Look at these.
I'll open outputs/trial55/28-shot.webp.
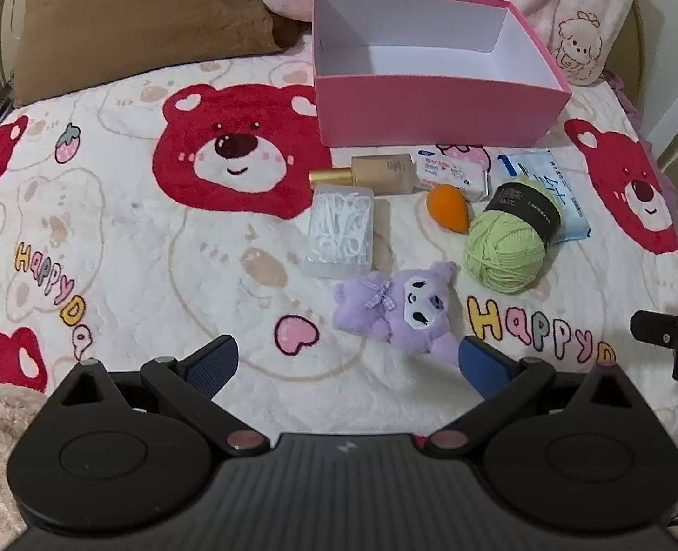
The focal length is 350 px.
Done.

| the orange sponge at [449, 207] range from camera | 32.6 cm |
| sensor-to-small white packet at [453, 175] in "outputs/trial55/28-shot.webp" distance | 34.6 cm |
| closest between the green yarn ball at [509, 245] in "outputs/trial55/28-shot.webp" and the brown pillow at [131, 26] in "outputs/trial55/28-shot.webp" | The green yarn ball |
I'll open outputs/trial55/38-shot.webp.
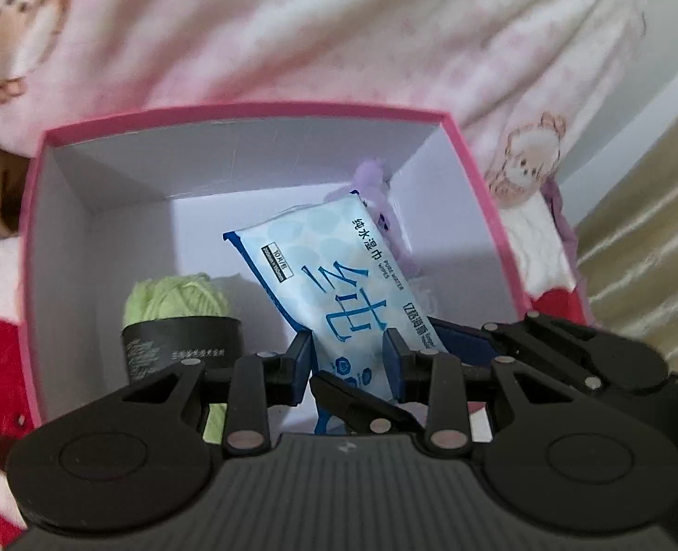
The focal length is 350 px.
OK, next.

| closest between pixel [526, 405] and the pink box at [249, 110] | Pixel [526, 405] |
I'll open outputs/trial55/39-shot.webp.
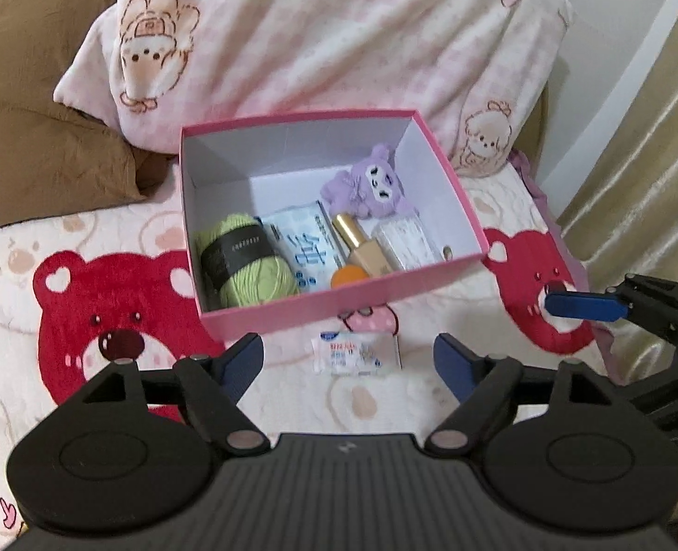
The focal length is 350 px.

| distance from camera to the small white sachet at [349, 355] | 34.5 cm |
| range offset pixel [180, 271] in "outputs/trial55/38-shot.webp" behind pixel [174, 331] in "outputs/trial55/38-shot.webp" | 7.6 cm |
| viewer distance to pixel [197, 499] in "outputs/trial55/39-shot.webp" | 4.5 cm |
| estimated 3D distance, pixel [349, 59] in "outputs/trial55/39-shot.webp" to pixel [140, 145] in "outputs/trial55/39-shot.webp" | 26.9 cm |
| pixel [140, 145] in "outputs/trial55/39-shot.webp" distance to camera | 34.4 cm |
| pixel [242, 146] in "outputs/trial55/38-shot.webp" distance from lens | 21.5 cm |
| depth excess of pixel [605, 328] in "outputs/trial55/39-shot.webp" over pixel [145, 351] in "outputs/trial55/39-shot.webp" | 11.9 cm |
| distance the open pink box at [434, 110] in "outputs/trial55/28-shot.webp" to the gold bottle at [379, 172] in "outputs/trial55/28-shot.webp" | 9.0 cm |
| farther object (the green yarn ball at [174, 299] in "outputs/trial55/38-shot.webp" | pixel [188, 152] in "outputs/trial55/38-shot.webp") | Pixel [188, 152] in "outputs/trial55/38-shot.webp" |
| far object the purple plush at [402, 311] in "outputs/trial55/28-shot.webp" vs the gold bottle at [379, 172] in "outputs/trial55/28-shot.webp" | The gold bottle |
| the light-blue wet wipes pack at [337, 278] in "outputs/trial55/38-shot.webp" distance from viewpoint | 16.3 cm |
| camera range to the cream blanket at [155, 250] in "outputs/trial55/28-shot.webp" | 33.0 cm |
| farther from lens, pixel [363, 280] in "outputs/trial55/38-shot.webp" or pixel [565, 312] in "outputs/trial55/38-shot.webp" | Pixel [565, 312] in "outputs/trial55/38-shot.webp" |
